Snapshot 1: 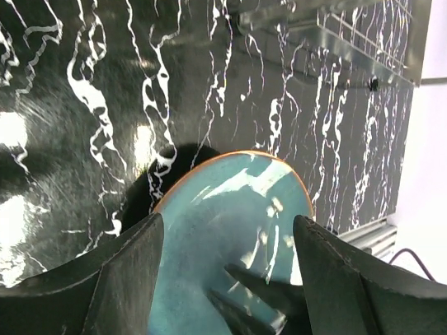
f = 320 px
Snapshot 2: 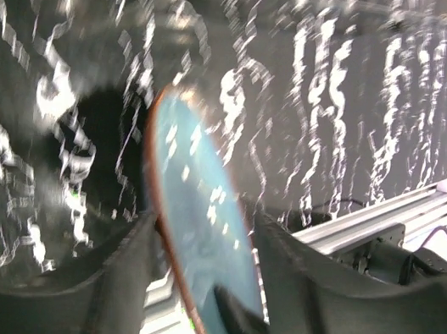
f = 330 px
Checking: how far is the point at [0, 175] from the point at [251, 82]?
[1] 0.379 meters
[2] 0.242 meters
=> 2
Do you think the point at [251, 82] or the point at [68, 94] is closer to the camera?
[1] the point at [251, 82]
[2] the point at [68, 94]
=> 2
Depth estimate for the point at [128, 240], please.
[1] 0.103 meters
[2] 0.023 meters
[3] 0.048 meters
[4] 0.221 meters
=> 1
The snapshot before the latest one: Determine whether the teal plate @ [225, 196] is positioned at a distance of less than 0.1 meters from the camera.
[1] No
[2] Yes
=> 1
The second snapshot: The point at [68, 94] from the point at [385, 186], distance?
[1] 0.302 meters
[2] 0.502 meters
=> 2
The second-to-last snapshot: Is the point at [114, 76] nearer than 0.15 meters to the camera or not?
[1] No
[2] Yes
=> 1
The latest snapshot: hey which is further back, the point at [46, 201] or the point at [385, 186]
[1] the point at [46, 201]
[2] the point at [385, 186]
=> 2
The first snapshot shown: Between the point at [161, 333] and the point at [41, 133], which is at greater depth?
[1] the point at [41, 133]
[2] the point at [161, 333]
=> 2
